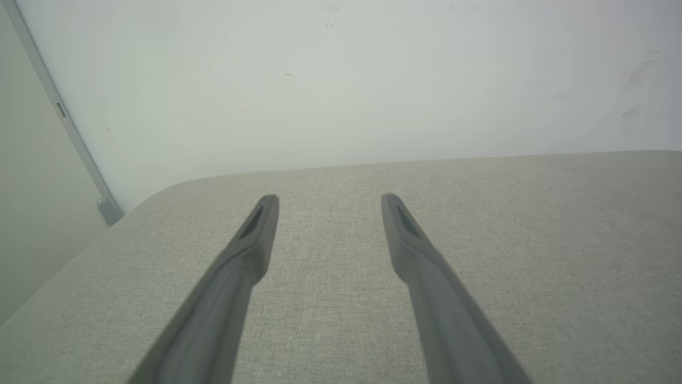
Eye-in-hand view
The spot at 341,301 sits 23.8 centimeters from the camera.
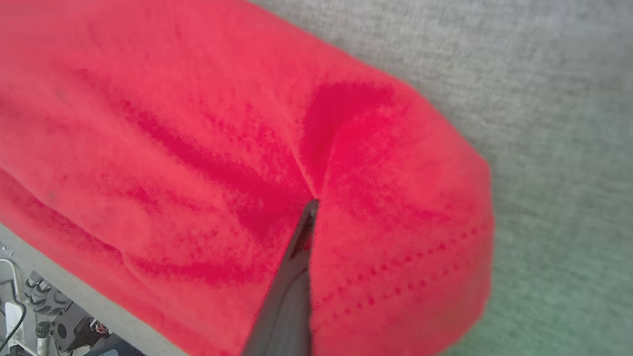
The spot at 58,332 sits 49.0 centimeters from the camera.
